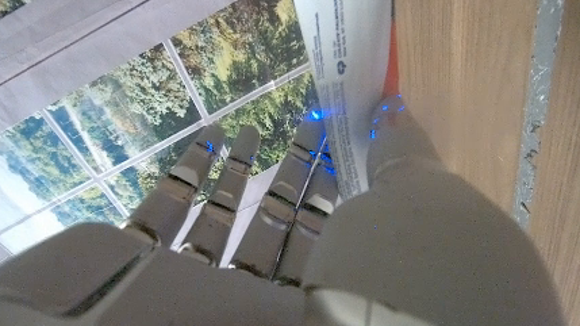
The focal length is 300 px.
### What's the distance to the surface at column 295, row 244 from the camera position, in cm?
approximately 12.2cm

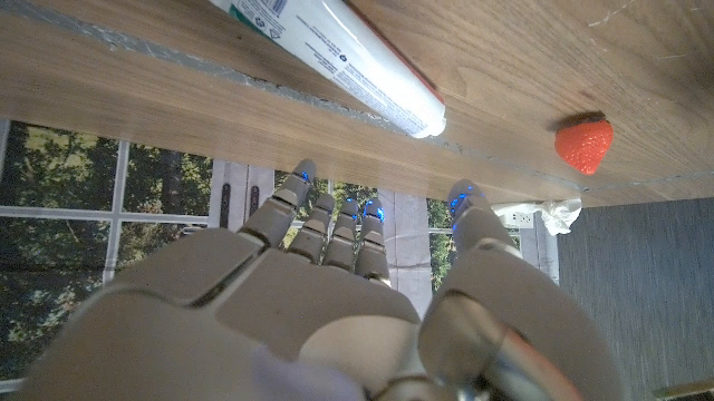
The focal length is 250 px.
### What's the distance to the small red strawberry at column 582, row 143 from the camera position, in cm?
approximately 23.2cm

